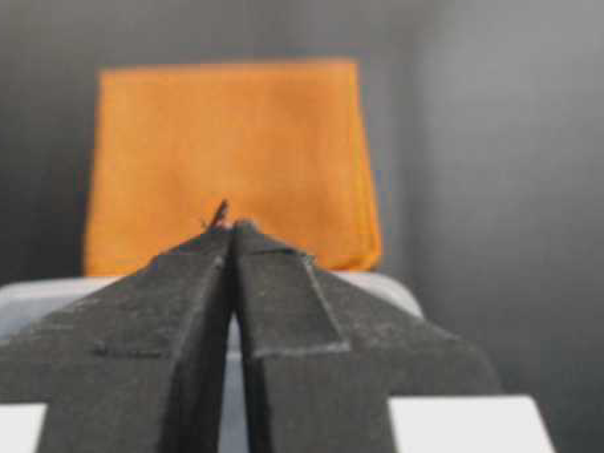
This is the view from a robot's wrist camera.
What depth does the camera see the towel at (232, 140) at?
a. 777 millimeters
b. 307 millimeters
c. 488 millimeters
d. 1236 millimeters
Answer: c. 488 millimeters
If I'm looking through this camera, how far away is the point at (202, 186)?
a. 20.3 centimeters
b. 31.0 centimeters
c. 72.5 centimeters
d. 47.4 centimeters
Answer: d. 47.4 centimeters
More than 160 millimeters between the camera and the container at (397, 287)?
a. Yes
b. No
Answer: a. Yes
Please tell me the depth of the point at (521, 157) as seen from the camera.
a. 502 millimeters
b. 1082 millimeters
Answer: a. 502 millimeters
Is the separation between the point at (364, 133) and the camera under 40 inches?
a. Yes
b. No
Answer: a. Yes
